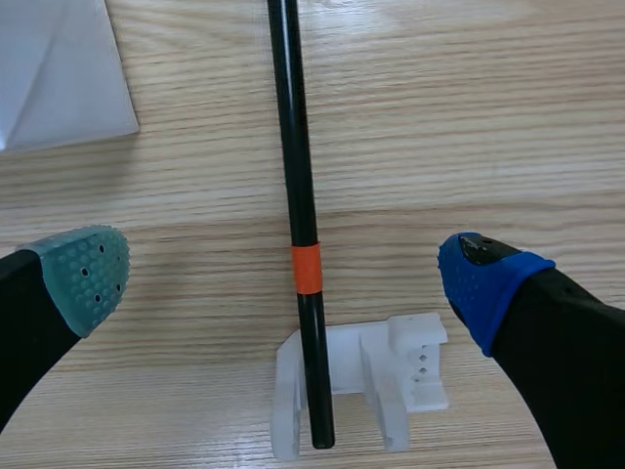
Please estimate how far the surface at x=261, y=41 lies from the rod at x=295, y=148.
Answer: 51 mm.
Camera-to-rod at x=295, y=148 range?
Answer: 155 mm.
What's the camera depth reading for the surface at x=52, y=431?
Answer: 225 mm.
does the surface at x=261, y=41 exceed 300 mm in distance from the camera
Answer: No.
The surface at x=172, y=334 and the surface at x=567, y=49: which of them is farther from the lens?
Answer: The surface at x=172, y=334.
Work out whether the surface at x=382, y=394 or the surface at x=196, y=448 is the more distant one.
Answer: The surface at x=196, y=448.
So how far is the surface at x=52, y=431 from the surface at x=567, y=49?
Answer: 339 mm.
